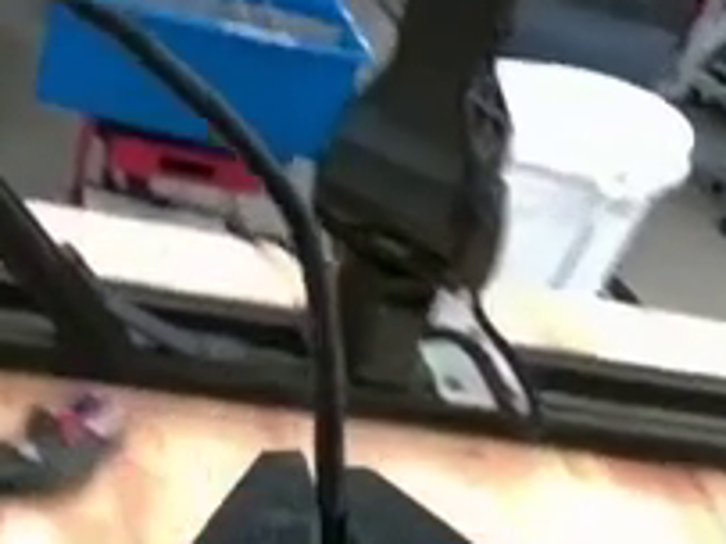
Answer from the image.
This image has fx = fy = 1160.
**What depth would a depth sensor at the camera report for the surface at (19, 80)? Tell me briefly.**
The surface at (19, 80) sits about 2.74 meters away.

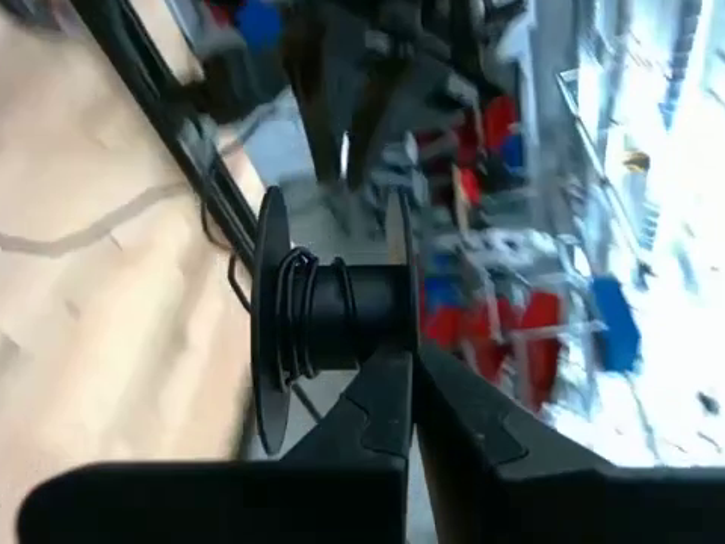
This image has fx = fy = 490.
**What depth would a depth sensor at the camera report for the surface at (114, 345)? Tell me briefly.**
The surface at (114, 345) sits about 0.50 meters away.

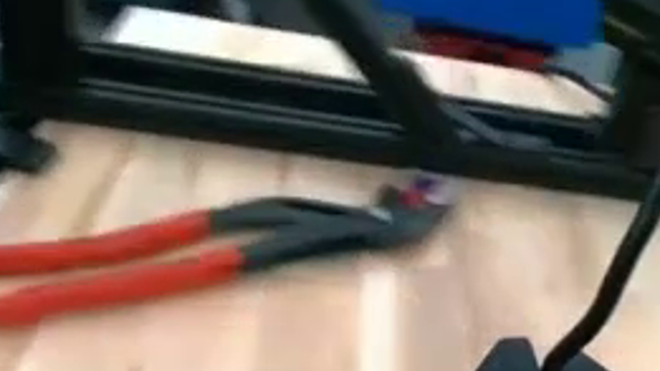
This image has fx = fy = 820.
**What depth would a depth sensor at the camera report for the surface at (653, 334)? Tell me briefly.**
The surface at (653, 334) sits about 0.39 meters away.

